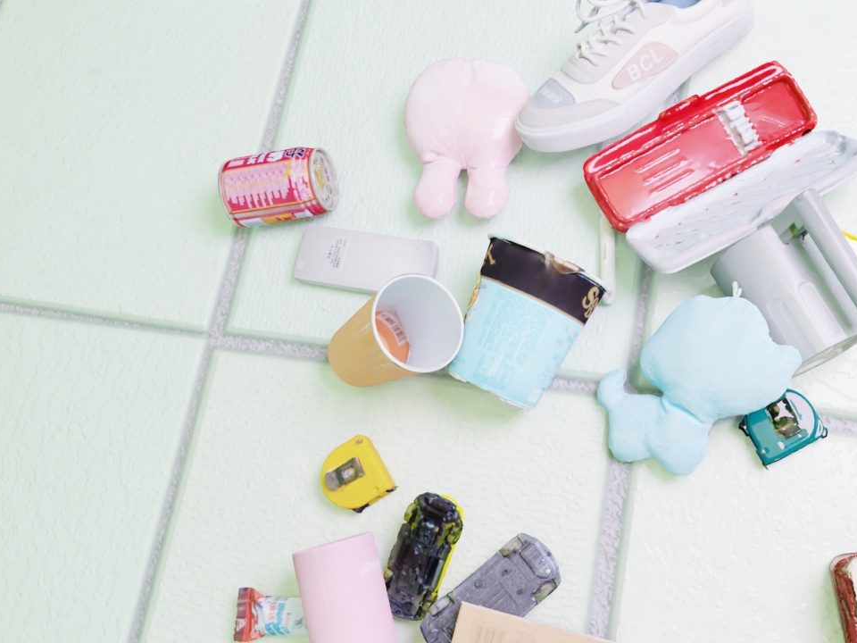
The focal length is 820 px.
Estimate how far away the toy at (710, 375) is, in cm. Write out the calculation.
Edges: (614, 458), (763, 317)
Actual span ≈ 15.9 cm
Span in the image = √((763 - 614)² + (458 - 317)²) = 205 px
Depth = focal length · actual span / span in the image = 820 · 15.9 / 205 = 63.6 cm
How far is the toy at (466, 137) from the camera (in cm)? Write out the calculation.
Edges: (480, 59), (480, 218)
Actual span ≈ 14.6 cm
Span in the image = 218 - 59 = 159 px
Depth = focal length · actual span / span in the image = 820 · 14.6 / 159 = 75.3 cm
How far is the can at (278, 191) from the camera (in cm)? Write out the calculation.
Edges: (220, 197), (337, 176)
Actual span ≈ 11.2 cm
Span in the image = √((337 - 220)² + (197 - 176)²) = 119 px
Depth = focal length · actual span / span in the image = 820 · 11.2 / 119 = 77.2 cm
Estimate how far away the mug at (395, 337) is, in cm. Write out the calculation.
Edges: (331, 337), (464, 337)
Actual span ≈ 10.9 cm
Span in the image = 464 - 331 = 133 px
Depth = focal length · actual span / span in the image = 820 · 10.9 / 133 = 67.2 cm
